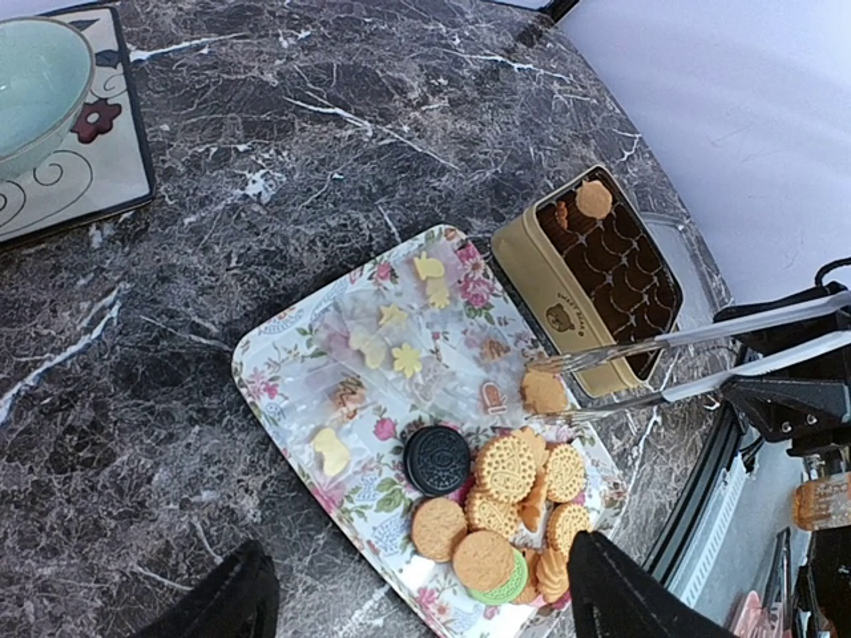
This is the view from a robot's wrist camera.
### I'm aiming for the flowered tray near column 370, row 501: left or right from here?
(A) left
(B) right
(A) left

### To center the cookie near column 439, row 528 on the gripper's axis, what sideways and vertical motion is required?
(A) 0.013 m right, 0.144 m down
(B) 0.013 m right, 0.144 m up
(A) 0.013 m right, 0.144 m down

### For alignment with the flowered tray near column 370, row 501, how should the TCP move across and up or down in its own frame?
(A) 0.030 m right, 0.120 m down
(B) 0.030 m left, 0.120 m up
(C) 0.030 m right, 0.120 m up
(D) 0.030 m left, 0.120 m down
(D) 0.030 m left, 0.120 m down

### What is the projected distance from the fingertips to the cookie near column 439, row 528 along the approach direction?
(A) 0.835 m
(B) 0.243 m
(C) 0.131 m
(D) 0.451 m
(C) 0.131 m

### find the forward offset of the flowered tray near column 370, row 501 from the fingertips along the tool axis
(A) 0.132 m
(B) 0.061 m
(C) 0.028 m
(A) 0.132 m

